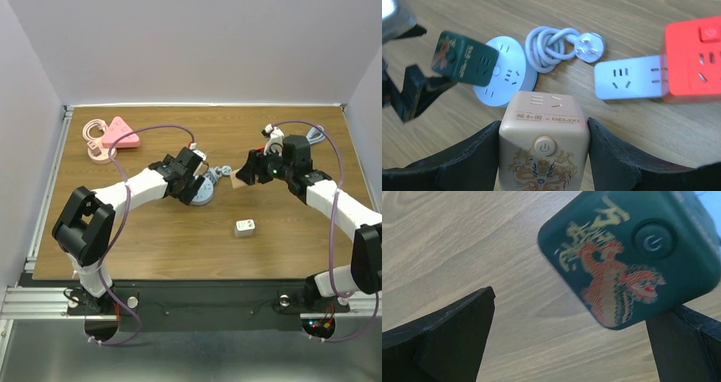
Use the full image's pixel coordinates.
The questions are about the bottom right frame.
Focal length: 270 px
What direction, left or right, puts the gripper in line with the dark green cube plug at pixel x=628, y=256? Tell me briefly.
Right!
